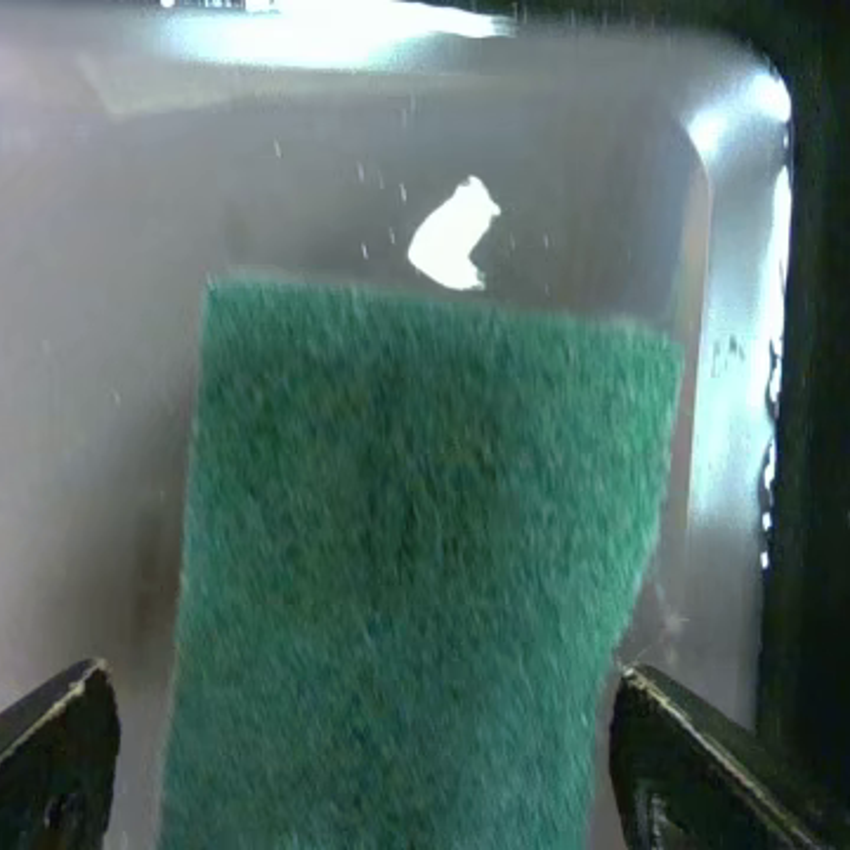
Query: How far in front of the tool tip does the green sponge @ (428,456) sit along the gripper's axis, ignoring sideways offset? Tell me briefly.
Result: 6 mm or so.
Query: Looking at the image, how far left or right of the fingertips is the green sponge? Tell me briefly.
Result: 8 mm right.
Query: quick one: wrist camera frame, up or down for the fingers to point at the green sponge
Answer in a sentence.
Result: It has to go up to point at the green sponge.
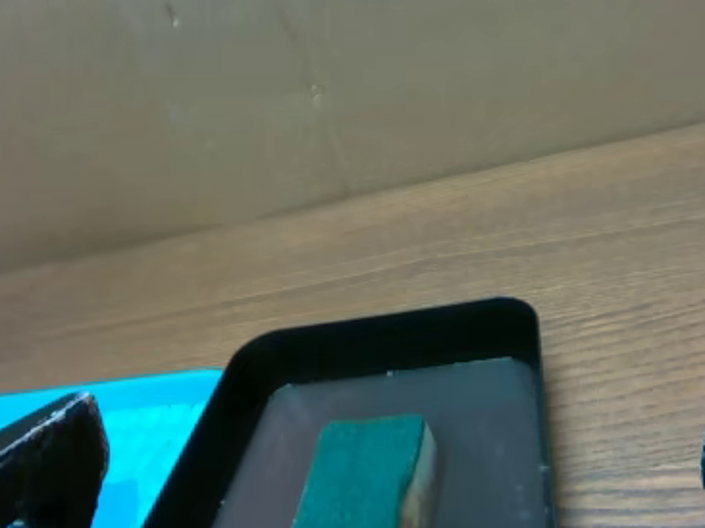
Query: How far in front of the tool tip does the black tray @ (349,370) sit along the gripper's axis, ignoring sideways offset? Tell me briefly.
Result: 242 mm or so.
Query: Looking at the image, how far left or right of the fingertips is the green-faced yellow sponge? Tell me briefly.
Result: 16 mm left.
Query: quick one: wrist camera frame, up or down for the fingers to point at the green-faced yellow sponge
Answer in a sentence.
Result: It has to go down to point at the green-faced yellow sponge.
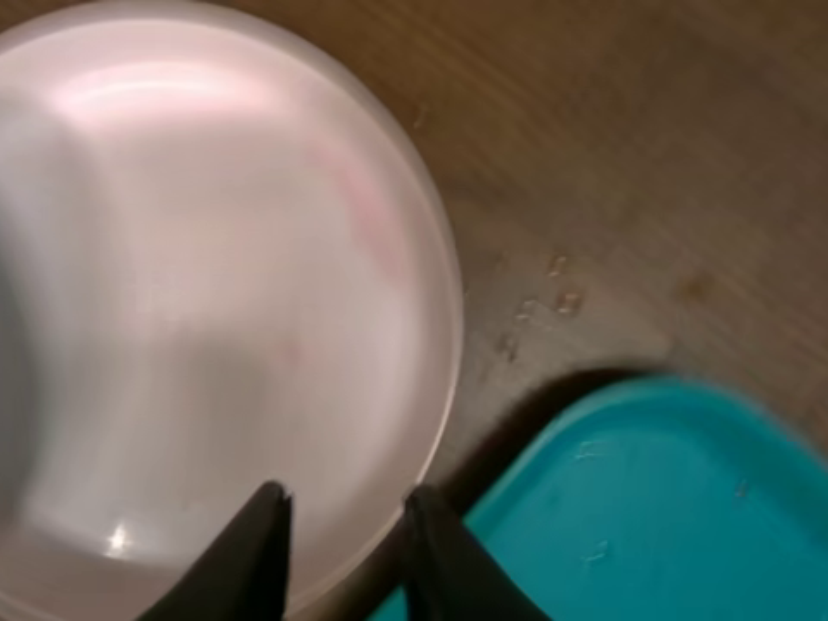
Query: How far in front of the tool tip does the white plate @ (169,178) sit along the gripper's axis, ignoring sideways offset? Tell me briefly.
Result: 109 mm or so.
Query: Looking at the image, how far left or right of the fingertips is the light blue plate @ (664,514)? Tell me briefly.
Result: 102 mm right.
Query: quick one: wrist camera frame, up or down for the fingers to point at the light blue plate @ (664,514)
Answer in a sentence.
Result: It has to go down to point at the light blue plate @ (664,514).
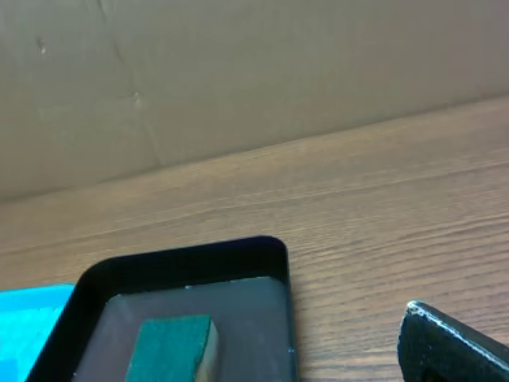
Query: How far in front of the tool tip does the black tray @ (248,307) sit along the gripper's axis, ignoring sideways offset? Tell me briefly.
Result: 197 mm or so.
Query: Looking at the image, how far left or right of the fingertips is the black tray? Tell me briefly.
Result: 43 mm right.
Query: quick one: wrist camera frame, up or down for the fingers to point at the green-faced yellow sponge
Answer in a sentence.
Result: It has to go down to point at the green-faced yellow sponge.
